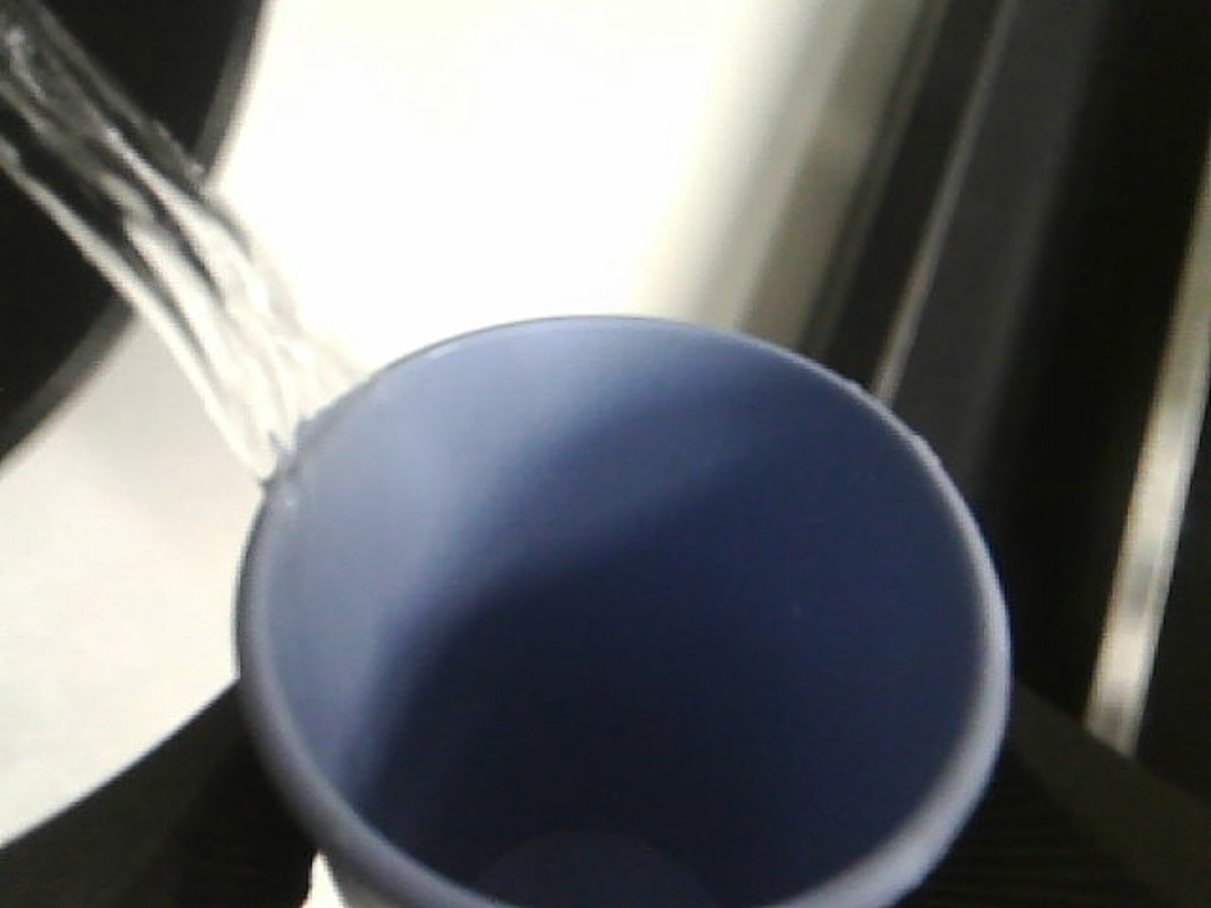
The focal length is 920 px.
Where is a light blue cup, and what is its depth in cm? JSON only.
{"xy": [625, 606], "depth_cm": 13.4}
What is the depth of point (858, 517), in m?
0.104
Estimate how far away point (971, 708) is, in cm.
8.3
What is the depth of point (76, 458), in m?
0.351
